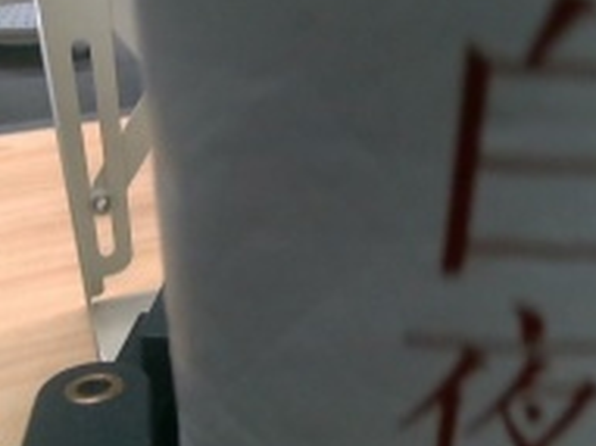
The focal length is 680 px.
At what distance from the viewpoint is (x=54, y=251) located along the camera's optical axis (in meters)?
0.326

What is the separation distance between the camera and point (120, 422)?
0.242 ft

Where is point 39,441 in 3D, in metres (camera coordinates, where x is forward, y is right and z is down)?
(0.070, -0.027, 0.023)

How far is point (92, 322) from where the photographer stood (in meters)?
0.285

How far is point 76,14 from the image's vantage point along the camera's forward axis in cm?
23.1

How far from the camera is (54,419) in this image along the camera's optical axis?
0.243ft

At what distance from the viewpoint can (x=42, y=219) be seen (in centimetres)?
34.5

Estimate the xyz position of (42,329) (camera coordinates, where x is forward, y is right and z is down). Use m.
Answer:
(0.285, -0.107, 0.045)

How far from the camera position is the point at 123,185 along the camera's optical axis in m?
0.274

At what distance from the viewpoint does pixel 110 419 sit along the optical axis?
0.075 m

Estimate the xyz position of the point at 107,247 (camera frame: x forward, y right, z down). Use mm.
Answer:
(291, -81, 11)

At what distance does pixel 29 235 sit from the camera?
33.3cm
